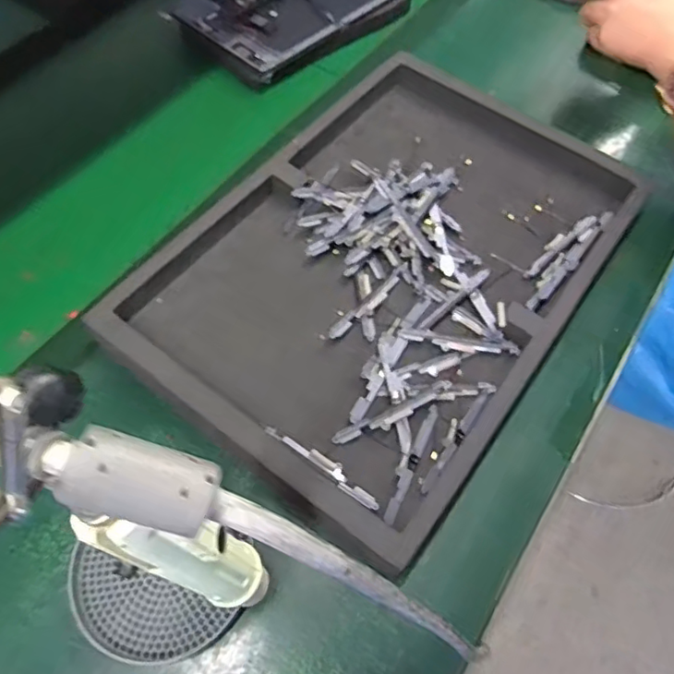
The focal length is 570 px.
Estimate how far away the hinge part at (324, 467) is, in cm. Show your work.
Endpoints: (269, 427), (378, 510)
Physical size ≈ 9.7 cm
Size in the image = √((378 − 269)² + (510 − 427)²) = 137 px
Distance = focal length × physical size ÷ size in the image = 570 × 9.7 ÷ 137 = 40.4 cm
